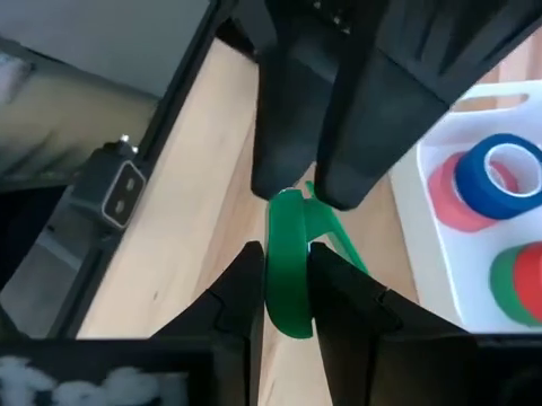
nearer item, the blue roll seen at (x=508, y=174) vs pixel (x=344, y=317): pixel (x=344, y=317)
depth reading for the green tape roll seen at (x=288, y=254): 3.7 inches
d_depth(pixel (x=93, y=31), pixel (x=440, y=79)): 42.5 inches
